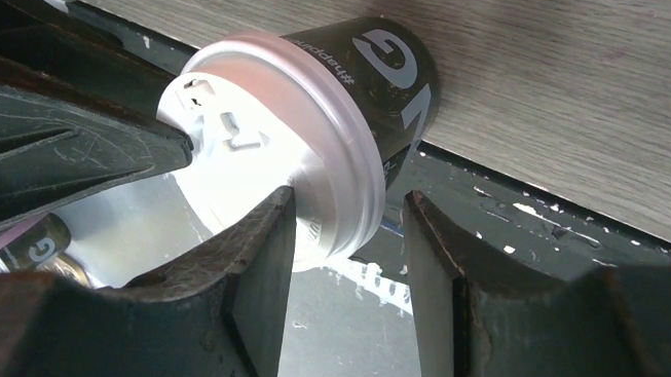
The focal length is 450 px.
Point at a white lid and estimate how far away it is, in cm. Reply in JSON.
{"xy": [262, 107], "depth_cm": 12.8}
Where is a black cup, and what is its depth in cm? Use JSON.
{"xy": [377, 58], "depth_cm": 17.0}
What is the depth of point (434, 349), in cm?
9.3
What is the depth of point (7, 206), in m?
0.15
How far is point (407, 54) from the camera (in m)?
0.19
